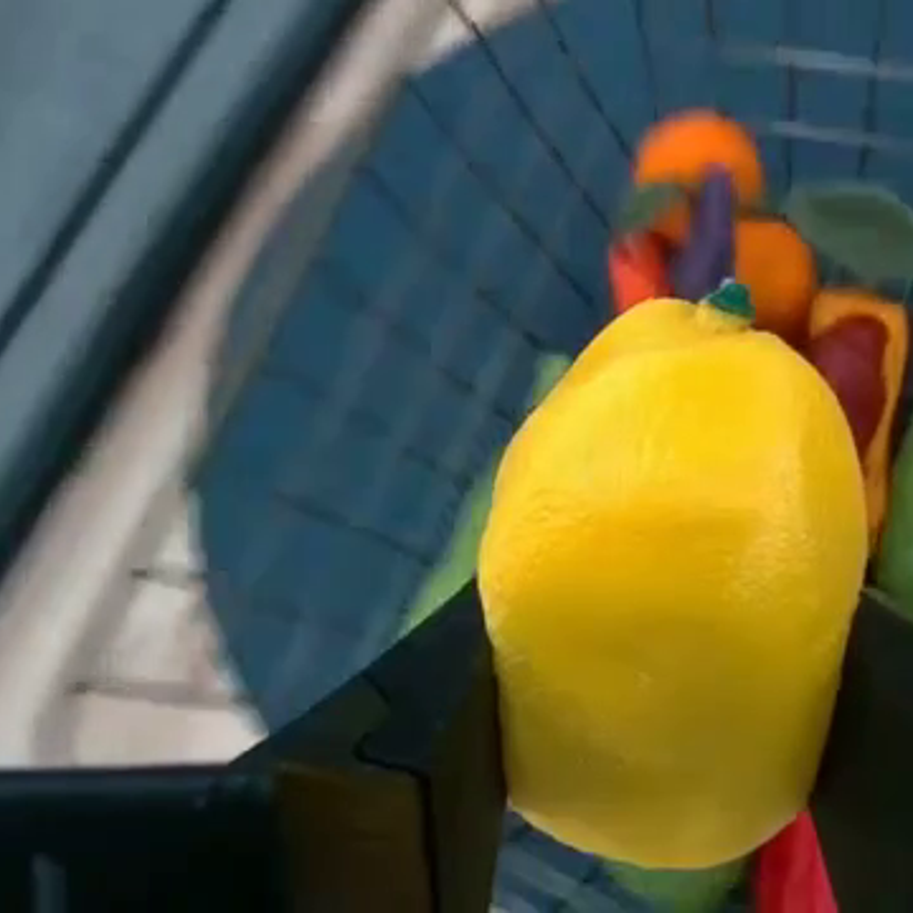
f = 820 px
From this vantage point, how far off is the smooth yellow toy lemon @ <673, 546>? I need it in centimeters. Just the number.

7.6

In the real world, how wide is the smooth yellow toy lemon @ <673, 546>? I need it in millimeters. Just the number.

37

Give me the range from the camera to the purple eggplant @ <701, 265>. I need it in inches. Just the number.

9.1

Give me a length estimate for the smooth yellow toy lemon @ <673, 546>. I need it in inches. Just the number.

2.6

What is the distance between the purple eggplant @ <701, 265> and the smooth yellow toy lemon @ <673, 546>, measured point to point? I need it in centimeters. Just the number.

16.9

